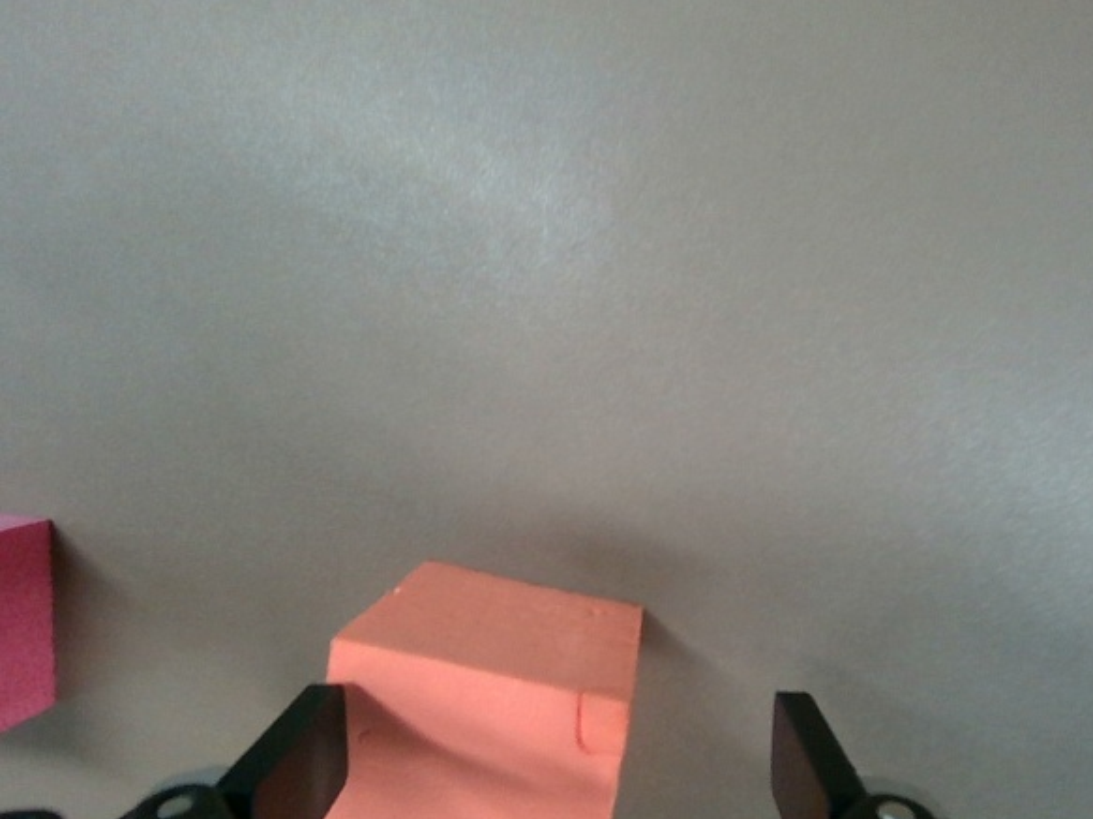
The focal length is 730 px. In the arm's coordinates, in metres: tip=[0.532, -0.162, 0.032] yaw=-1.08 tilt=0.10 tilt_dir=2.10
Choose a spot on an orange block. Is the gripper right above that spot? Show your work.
Orange block: at (490, 694)
Spot straight below the gripper: (560, 728)
Error right in the image ≈ -0.010 m
Error up in the image ≈ 0.017 m
Image right, in the arm's axes = (cos(yaw), sin(yaw)) = (cos(-1.08), sin(-1.08)) = (0.471, -0.882)
Image up, in the arm's axes = (-sin(yaw), cos(yaw)) = (0.882, 0.471)
Move = error right × image right + error up × image up = -0.010 × (0.471, -0.882) + 0.017 × (0.882, 0.471) = (0.010, 0.017) m
Target = tip + move = (0.532, -0.162) + (0.010, 0.017) = (0.542, -0.145) m
Distance to move = √(0.010² + 0.017²) = 0.01972 m
Lined up (within 0.02 m)? 0.01972 < 0.02, so yes
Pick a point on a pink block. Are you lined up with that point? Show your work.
Pink block: at (27, 596)
Spot straight below the gripper: (560, 728)
Error right in the image ≈ -0.162 m
Error up in the image ≈ 0.019 m
Image right, in the arm's axes = (cos(yaw), sin(yaw)) = (cos(-1.08), sin(-1.08)) = (0.471, -0.882)
Image up, in the arm's axes = (-sin(yaw), cos(yaw)) = (0.882, 0.471)
Move = error right × image right + error up × image up = -0.162 × (0.471, -0.882) + 0.019 × (0.882, 0.471) = (-0.060, 0.152) m
Target = tip + move = (0.532, -0.162) + (-0.060, 0.152) = (0.472, -0.010) m
Distance to move = √((-0.060)² + 0.152²) = 0.163 m
Lined up (within 0.02 m)? 0.163 ≥ 0.02, so no
